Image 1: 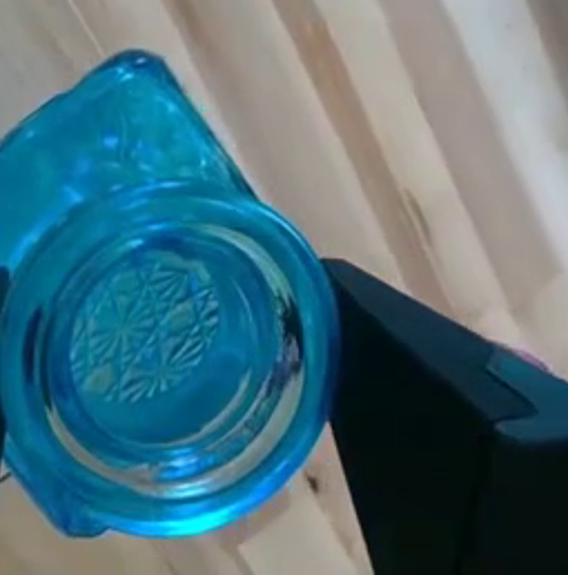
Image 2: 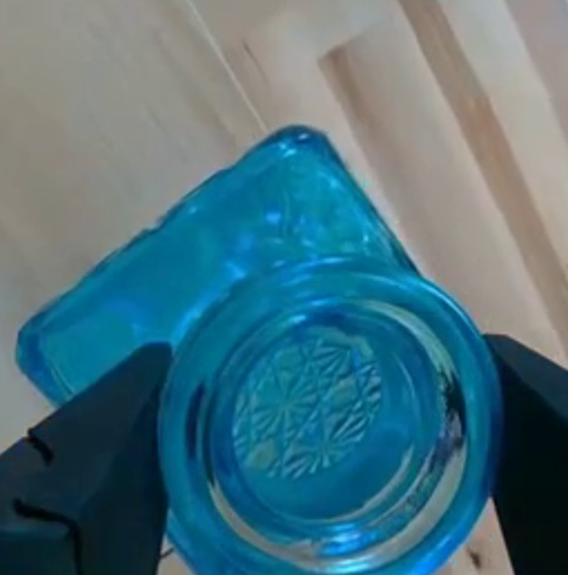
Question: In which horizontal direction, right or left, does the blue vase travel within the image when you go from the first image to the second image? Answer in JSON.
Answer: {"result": "right"}

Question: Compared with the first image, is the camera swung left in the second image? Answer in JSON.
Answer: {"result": "yes"}

